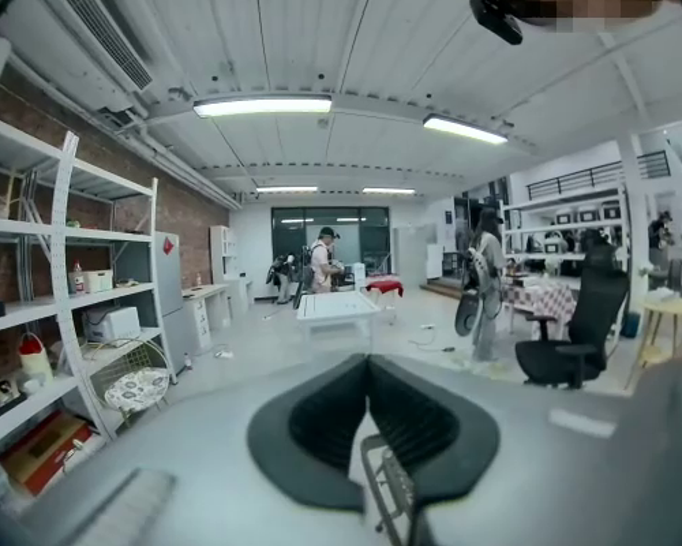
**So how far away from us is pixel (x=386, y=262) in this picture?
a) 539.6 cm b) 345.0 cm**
a

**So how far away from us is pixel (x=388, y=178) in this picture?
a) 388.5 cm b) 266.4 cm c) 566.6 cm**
a

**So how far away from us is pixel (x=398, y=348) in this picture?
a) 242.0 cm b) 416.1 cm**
a

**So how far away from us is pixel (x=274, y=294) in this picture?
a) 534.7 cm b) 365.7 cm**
a

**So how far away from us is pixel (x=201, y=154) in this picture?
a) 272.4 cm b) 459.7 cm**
a

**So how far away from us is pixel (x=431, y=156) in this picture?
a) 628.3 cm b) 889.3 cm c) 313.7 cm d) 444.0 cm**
c

